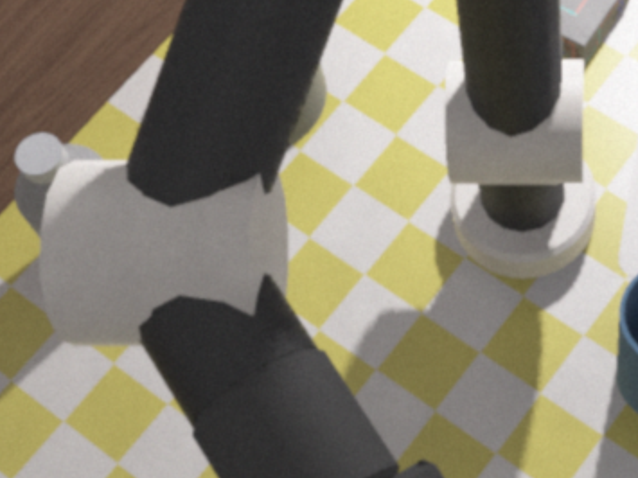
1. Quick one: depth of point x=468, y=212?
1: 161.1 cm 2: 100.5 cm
2
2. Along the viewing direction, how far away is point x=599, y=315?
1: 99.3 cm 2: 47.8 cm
1
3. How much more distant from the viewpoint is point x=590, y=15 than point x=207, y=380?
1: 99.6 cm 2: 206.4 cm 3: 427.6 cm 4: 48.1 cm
4
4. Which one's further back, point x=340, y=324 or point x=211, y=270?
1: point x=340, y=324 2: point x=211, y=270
1
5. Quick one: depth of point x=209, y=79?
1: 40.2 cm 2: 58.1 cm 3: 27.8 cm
2
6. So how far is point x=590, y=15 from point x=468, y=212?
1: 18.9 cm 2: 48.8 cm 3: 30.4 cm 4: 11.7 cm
1
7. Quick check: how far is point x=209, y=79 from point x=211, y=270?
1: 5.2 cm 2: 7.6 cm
2
